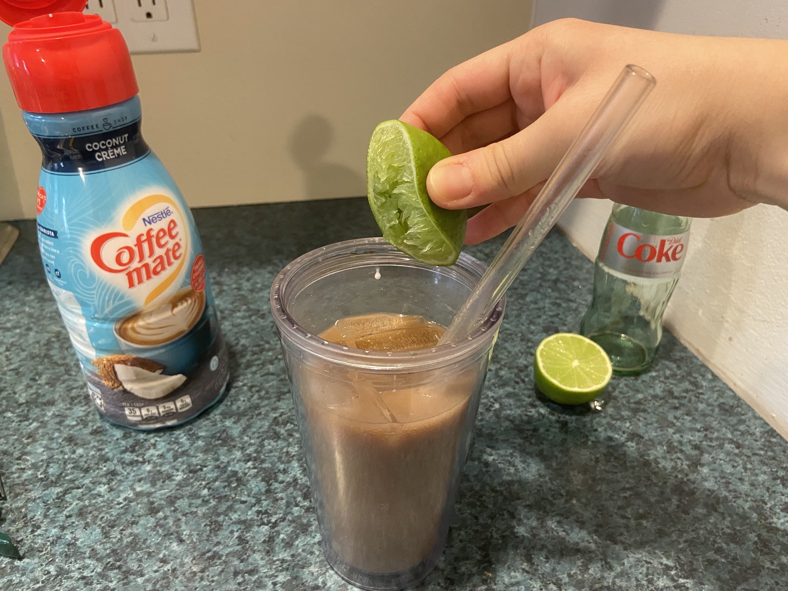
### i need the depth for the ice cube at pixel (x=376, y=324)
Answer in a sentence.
The camera is separated from the ice cube at pixel (x=376, y=324) by 395 millimetres.

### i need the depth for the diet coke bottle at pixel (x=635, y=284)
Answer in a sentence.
The camera is separated from the diet coke bottle at pixel (x=635, y=284) by 515 millimetres.

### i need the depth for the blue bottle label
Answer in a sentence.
The camera is separated from the blue bottle label by 389 millimetres.

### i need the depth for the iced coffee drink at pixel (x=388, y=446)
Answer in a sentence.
The camera is separated from the iced coffee drink at pixel (x=388, y=446) by 329 millimetres.

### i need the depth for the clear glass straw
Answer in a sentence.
The camera is separated from the clear glass straw by 299 millimetres.

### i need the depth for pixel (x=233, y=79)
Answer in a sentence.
The camera is separated from pixel (x=233, y=79) by 625 millimetres.

